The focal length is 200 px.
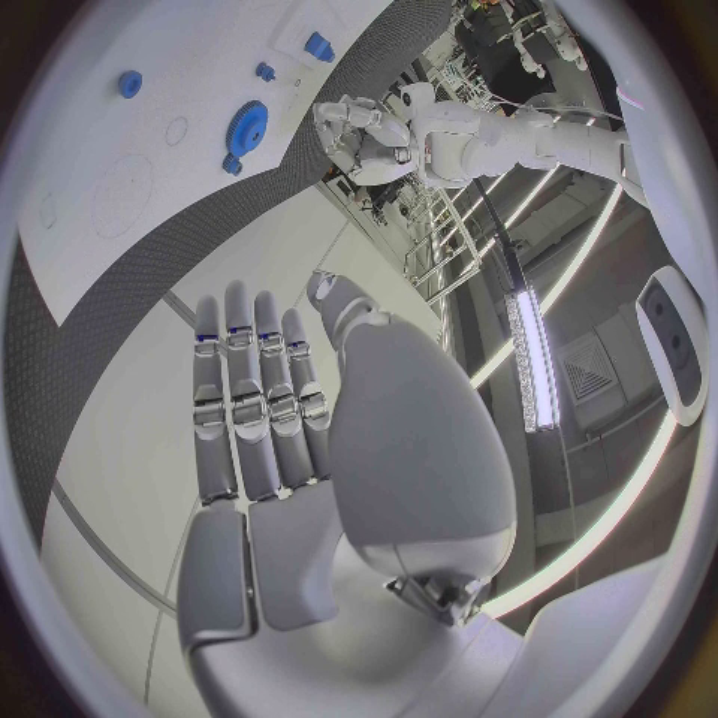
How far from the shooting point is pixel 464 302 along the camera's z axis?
102.20 inches

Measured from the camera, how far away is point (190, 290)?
68.0cm

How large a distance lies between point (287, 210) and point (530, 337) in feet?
3.829

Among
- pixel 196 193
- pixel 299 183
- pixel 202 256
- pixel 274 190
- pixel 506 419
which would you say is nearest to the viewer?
pixel 196 193

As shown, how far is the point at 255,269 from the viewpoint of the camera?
914 millimetres

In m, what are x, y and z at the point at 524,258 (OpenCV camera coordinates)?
(2.077, -0.971, 1.805)

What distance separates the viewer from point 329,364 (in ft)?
3.678

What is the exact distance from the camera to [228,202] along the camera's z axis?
24.6cm

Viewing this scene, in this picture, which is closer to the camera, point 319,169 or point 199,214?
point 199,214

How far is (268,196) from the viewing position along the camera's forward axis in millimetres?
366

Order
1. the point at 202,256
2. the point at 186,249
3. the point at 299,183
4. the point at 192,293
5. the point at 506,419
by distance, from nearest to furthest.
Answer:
the point at 186,249, the point at 202,256, the point at 299,183, the point at 192,293, the point at 506,419

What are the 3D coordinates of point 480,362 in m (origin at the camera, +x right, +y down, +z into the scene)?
(1.573, 0.047, 2.188)

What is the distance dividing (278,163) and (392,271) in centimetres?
98.8

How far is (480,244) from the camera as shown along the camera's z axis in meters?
2.465

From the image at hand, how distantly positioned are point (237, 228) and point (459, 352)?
8.956 ft

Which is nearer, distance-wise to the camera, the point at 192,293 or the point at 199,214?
the point at 199,214

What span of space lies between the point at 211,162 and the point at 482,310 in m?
2.888

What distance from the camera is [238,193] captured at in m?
0.255

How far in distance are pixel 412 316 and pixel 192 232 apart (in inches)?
47.89

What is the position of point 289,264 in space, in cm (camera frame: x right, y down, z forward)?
(-33.7, -40.0, 99.8)

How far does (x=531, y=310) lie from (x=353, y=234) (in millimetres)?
963

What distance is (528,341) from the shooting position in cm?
48.8

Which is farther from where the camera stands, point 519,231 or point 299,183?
point 519,231
